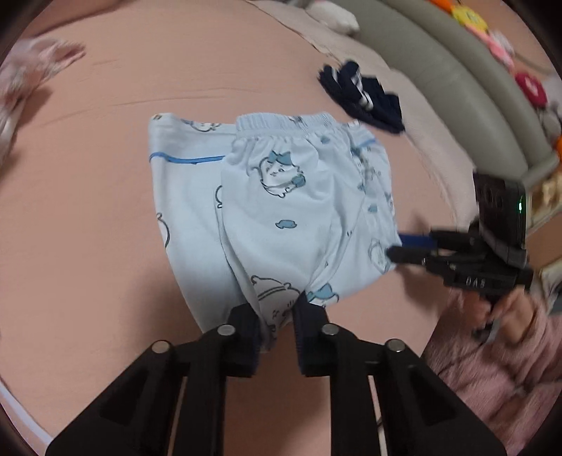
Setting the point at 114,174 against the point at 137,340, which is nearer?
the point at 137,340

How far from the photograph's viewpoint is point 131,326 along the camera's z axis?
90 mm

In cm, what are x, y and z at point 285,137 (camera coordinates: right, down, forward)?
(0.7, -8.1, 17.2)

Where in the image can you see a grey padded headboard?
[456, 80]

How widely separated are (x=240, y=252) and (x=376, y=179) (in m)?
0.17

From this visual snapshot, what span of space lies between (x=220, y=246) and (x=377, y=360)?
10.3 centimetres

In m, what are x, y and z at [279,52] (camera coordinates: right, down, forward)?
(0.006, -0.368, 0.330)

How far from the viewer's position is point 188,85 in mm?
181

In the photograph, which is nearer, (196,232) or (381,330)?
(196,232)

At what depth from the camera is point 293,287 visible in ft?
0.39

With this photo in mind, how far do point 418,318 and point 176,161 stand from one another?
0.29 metres

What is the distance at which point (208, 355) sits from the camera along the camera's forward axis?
0.203 ft

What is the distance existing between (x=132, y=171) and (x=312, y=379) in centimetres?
19.1

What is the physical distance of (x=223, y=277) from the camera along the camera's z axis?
12.2 centimetres

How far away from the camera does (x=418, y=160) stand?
407 mm

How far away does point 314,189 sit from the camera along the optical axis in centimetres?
15.9

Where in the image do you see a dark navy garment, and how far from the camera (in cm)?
[361,98], 30.3 cm

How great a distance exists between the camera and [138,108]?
0.14 meters

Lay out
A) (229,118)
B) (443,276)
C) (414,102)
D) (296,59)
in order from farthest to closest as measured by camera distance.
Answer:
(414,102)
(296,59)
(229,118)
(443,276)
